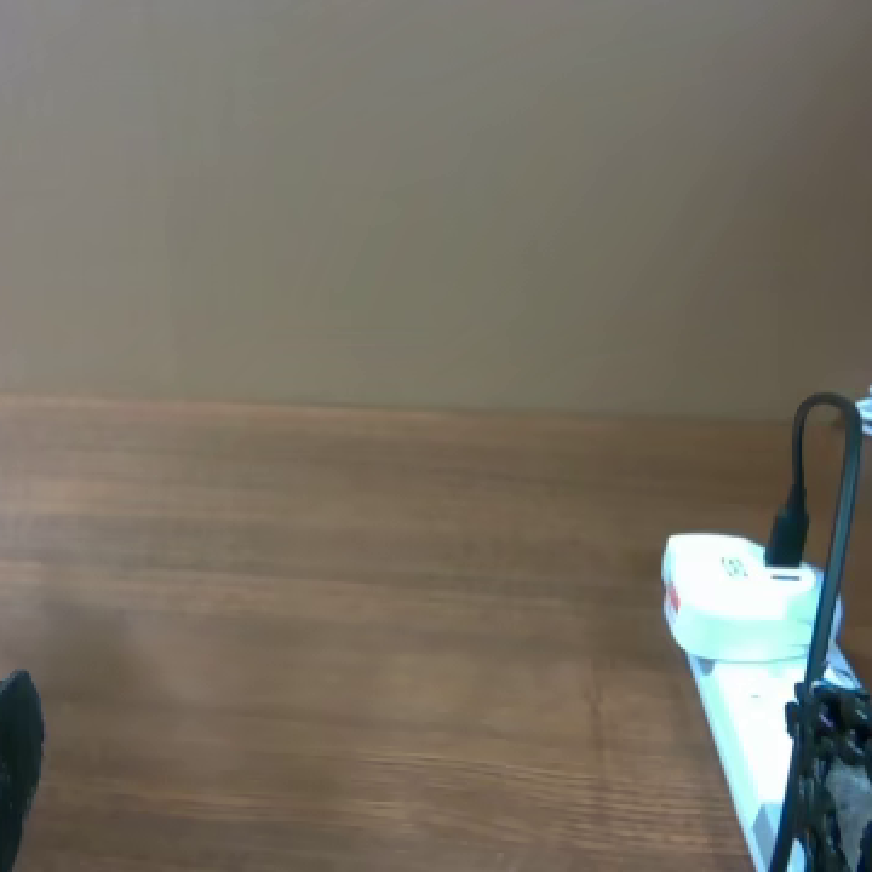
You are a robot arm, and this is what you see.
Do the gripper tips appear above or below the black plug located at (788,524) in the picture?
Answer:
below
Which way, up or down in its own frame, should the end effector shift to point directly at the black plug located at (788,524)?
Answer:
down
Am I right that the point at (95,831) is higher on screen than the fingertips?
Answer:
no
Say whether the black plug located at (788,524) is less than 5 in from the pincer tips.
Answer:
no
